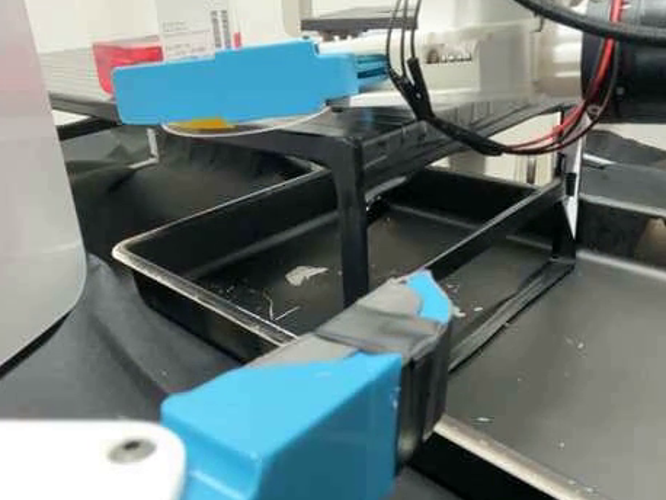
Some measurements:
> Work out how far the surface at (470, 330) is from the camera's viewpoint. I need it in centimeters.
41.2 centimeters
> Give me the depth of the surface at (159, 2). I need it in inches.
14.1 inches
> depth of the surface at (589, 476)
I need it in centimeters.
30.3 centimeters
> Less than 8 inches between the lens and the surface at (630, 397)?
No
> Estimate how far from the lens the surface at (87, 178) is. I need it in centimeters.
70.5 centimeters
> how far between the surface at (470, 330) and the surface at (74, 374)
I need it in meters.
0.242 meters
